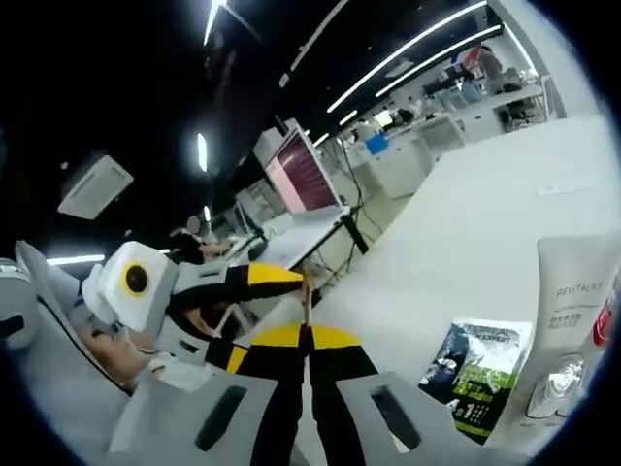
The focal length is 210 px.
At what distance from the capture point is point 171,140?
210.0cm

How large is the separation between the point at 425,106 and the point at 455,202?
4579 mm

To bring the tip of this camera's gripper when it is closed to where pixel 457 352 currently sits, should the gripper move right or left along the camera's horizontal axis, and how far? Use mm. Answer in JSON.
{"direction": "right", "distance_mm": 166}

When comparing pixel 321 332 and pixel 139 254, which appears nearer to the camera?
pixel 321 332

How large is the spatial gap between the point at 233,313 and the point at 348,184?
2.884 metres

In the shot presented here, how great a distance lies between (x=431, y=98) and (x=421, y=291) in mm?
4755

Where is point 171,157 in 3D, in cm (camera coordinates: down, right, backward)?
(-112.6, -200.9, -240.3)

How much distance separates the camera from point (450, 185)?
0.527 meters

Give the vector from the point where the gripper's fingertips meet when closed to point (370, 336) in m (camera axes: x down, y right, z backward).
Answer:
(0.109, 0.089, -0.162)

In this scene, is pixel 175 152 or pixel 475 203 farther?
pixel 175 152

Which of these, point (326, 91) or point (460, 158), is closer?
point (460, 158)

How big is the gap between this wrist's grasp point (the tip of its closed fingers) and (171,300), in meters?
0.143

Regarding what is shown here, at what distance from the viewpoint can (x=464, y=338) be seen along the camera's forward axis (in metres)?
0.173

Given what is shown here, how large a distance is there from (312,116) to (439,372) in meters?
5.143

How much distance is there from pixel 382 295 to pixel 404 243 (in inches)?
6.60

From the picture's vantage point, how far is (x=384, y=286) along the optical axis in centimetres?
37.4

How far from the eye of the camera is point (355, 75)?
3.443 metres

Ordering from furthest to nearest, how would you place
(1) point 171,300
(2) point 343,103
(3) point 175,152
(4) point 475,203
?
(2) point 343,103
(3) point 175,152
(4) point 475,203
(1) point 171,300

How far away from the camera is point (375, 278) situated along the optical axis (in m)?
0.421

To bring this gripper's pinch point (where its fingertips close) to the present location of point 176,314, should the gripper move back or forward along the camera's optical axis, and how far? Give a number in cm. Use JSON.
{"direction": "forward", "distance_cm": 2.5}

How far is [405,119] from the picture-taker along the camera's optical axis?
3908 mm

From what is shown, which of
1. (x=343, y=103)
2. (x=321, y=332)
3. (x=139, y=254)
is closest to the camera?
(x=321, y=332)

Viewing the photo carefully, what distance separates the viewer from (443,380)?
14.7 centimetres

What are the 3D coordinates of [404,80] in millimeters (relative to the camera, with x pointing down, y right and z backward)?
(-3510, 2205, -3322)

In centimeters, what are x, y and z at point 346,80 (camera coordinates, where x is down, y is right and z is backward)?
(-341.2, 87.5, -356.6)

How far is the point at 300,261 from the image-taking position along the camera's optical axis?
0.451 meters

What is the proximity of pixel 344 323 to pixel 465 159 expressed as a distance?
2.514 ft
